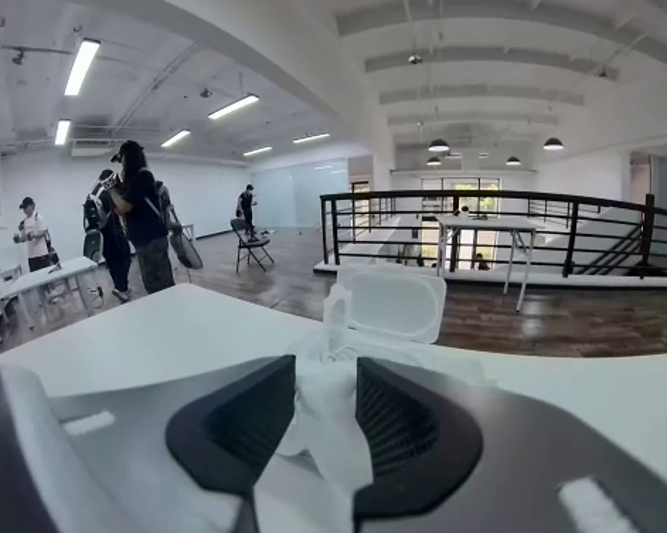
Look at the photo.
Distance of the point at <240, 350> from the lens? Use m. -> 0.285 m
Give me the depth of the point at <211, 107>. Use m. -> 3.680 m
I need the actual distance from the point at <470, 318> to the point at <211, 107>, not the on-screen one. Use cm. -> 595.7 cm
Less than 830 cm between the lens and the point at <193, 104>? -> Yes
